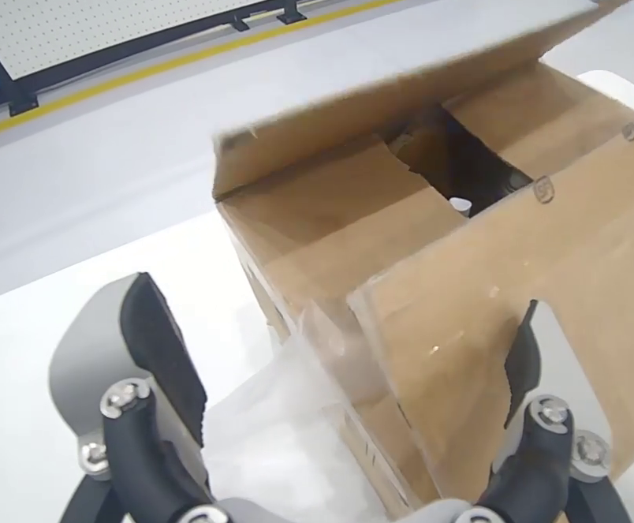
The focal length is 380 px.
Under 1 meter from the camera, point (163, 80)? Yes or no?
no
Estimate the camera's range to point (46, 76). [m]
about 1.91 meters
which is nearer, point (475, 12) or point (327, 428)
point (327, 428)
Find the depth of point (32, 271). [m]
about 1.30 meters
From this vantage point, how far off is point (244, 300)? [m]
about 0.39 meters
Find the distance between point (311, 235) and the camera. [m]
about 0.20 meters
